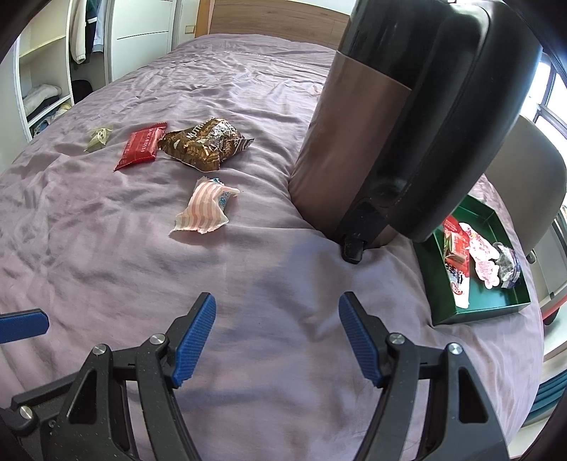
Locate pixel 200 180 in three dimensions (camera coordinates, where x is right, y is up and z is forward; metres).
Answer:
(-0.076, 0.057, 0.203)

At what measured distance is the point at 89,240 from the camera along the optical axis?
144 millimetres

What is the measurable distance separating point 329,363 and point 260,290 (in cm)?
7.3

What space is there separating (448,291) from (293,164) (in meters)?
0.23

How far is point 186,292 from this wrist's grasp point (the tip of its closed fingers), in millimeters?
66

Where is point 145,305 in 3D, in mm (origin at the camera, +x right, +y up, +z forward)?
(-93, -48, 130)

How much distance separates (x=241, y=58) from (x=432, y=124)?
98.5cm

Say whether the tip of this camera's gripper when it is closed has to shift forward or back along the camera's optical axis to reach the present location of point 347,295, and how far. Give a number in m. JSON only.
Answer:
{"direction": "back", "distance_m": 0.019}

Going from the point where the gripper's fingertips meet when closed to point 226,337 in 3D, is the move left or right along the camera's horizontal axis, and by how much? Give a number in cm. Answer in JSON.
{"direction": "left", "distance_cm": 3.4}

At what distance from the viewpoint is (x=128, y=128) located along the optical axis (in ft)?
0.79

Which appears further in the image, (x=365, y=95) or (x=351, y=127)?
(x=351, y=127)

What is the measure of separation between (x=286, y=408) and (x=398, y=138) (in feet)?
0.61

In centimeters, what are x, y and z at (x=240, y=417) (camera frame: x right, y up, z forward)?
(-2.2, -11.0, 9.8)

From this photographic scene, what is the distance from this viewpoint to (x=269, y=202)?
0.21 m

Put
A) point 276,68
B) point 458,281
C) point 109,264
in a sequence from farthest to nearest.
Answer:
point 276,68
point 458,281
point 109,264

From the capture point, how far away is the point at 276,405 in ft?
0.35

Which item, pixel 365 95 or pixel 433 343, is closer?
pixel 365 95

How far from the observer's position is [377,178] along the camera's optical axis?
0.454 feet

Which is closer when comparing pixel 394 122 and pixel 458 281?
pixel 394 122

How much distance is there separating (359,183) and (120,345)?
0.22 m

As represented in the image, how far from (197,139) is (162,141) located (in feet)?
0.15

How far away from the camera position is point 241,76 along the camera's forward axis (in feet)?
1.53

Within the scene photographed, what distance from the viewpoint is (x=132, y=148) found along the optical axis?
0.684 feet

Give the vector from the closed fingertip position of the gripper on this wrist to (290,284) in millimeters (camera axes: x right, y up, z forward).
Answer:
(9, 2, 28)

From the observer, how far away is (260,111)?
0.31 metres

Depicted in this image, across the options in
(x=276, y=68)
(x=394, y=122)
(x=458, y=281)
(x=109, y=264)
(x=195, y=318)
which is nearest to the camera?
(x=195, y=318)

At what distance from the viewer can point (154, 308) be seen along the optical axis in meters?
0.13
